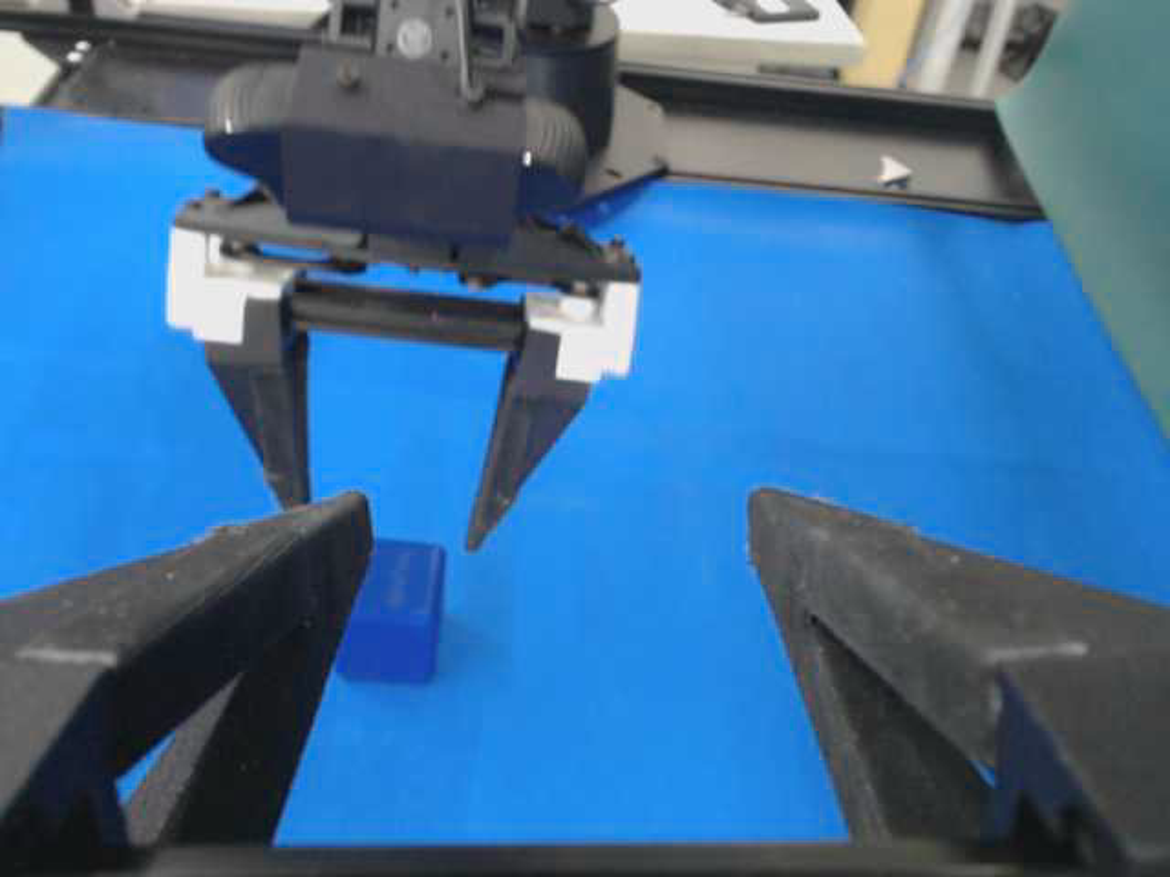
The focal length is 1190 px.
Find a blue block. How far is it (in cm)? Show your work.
Pixel: (392, 638)
Edges: (384, 680), (401, 542)
Apparent size = √((401 − 384)² + (680 − 542)²) = 139 px
Real size ≈ 5.2 cm
Depth = focal length × real size / apparent size = 1190 × 5.2 / 139 = 44.5 cm
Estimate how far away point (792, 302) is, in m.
0.69
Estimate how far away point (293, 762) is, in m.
0.13
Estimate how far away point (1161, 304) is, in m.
0.67
